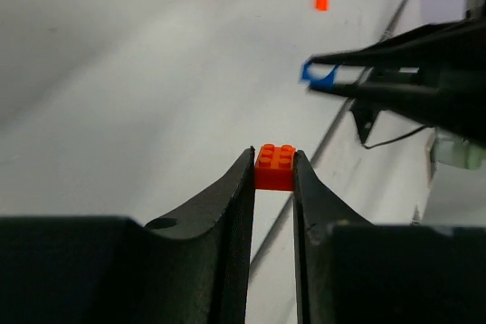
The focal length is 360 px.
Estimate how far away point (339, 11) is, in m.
0.484
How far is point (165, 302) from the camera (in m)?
0.036
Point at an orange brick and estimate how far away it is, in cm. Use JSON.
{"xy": [274, 165], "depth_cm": 12.4}
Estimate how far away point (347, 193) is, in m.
0.557
